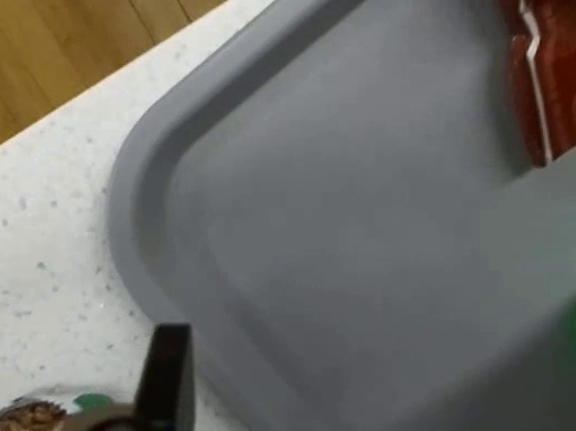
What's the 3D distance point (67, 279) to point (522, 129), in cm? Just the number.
18.4

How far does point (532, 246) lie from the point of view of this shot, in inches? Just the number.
12.6

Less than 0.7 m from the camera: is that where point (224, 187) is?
Yes.

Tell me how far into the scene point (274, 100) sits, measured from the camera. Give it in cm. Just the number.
30.4

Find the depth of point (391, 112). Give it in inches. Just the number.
12.1

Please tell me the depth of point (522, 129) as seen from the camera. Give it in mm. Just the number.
294

